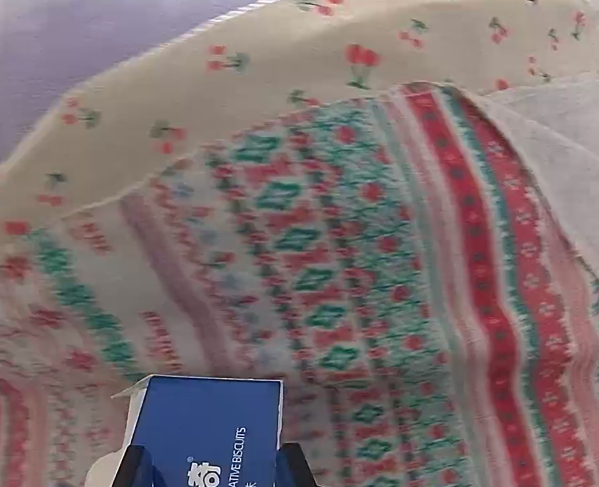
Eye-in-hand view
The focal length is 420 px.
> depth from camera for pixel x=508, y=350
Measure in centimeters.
Around 16.1 cm.
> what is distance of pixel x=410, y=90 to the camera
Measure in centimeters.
Around 15.1 cm.
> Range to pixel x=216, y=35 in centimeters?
Around 13.4 cm.
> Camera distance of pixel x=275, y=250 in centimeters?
Around 15.1 cm.
